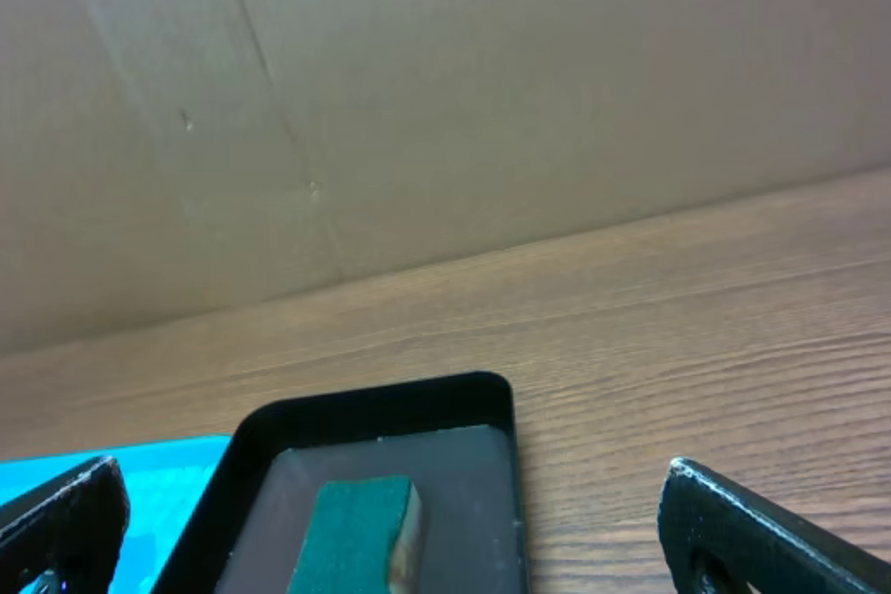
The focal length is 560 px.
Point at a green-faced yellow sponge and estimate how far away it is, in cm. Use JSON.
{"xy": [357, 553], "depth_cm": 26.9}
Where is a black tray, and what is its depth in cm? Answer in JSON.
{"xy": [344, 436], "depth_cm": 39.5}
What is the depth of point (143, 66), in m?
0.560
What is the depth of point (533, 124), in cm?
56.1
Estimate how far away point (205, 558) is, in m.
0.315
